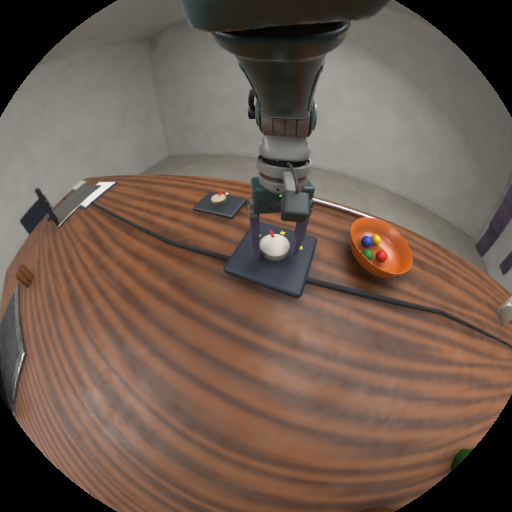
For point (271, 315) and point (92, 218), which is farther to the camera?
point (92, 218)

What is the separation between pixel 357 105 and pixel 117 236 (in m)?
2.794

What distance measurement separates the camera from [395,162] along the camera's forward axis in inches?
67.71

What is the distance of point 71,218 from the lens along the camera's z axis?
0.589 metres

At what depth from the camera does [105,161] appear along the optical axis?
1933mm

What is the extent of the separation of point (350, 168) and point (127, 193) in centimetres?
276.1

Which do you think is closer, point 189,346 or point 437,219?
point 189,346

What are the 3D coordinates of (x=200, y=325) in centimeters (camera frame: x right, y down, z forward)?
(-9.7, 12.2, 28.0)

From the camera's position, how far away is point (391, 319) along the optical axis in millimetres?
261

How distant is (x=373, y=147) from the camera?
175.4cm

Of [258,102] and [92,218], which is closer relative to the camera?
[258,102]

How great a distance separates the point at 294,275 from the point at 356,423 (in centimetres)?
29.8

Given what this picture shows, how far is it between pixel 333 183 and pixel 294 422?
2.484m

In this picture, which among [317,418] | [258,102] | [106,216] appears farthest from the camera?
[106,216]

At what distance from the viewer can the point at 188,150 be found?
10.025ft

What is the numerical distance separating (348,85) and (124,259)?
9.270 ft

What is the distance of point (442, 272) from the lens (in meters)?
0.312

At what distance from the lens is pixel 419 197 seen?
1.832m

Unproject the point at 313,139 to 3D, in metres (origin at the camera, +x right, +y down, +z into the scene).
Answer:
(0.849, -1.719, 2.097)

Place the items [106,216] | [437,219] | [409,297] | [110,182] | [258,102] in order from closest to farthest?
1. [258,102]
2. [409,297]
3. [106,216]
4. [110,182]
5. [437,219]

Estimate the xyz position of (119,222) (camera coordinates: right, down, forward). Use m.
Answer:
(-0.491, -0.121, 0.490)

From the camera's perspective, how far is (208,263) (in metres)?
0.365

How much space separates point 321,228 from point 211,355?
378 mm
